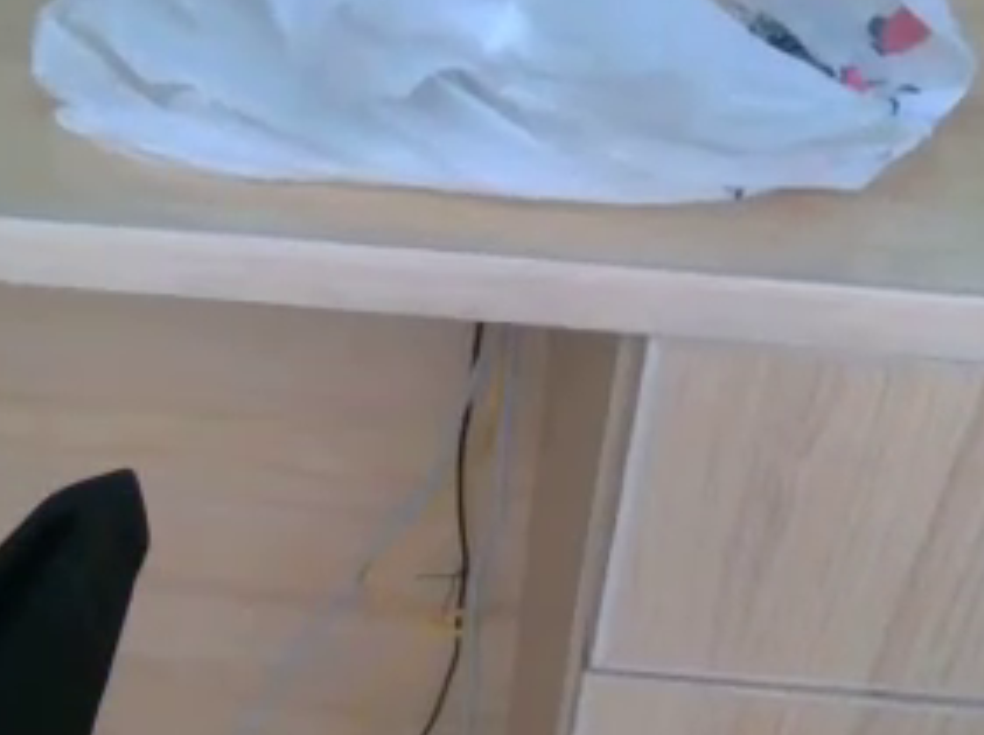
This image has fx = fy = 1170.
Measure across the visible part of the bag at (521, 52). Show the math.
Physical span ≈ 27.7 cm
Edge pixels: (33, 52), (971, 52)
Apparent span = 971 − 33 = 938 px
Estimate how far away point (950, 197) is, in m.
0.338
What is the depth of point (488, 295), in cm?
30.0
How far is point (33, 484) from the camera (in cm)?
101.3
